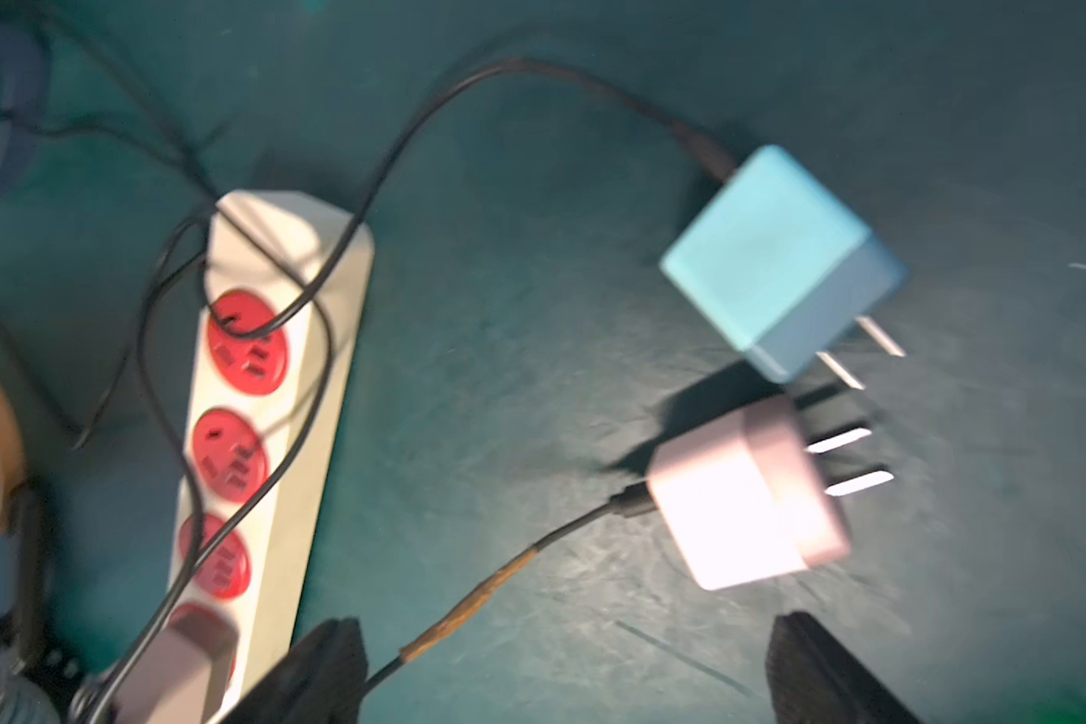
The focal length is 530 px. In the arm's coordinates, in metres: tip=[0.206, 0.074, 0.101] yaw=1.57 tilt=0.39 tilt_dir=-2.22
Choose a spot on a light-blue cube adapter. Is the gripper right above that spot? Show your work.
Light-blue cube adapter: at (775, 261)
Where the gripper would land: (643, 478)
Gap right in the image ≈ 0.031 m
Gap up in the image ≈ 0.063 m
Image right, in the arm's axes = (cos(yaw), sin(yaw)) = (cos(1.57), sin(1.57)) = (0.001, 1.000)
Image up, in the arm's axes = (-sin(yaw), cos(yaw)) = (-1.000, 0.001)
Move = gap right × image right + gap up × image up = 0.031 × (0.001, 1.000) + 0.063 × (-1.000, 0.001) = (-0.063, 0.031) m
New position = tip + move = (0.206, 0.074) + (-0.063, 0.031) = (0.143, 0.105) m
Distance to move = √((-0.063)² + 0.031²) = 0.070 m
Lined up (within 0.02 m)? 0.070 ≥ 0.02, so no
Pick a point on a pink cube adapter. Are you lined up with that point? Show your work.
Pink cube adapter: at (744, 504)
Where the gripper would land: (643, 478)
Gap right in the image ≈ 0.029 m
Gap up in the image ≈ -0.001 m
Image right, in the arm's axes = (cos(yaw), sin(yaw)) = (cos(1.57), sin(1.57)) = (0.001, 1.000)
Image up, in the arm's axes = (-sin(yaw), cos(yaw)) = (-1.000, 0.001)
Move = gap right × image right + gap up × image up = 0.029 × (0.001, 1.000) + (-0.001) × (-1.000, 0.001) = (0.001, 0.029) m
New position = tip + move = (0.206, 0.074) + (0.001, 0.029) = (0.207, 0.103) m
Distance to move = √(0.001² + 0.029²) = 0.029 m
Lined up (within 0.02 m)? 0.029 ≥ 0.02, so no
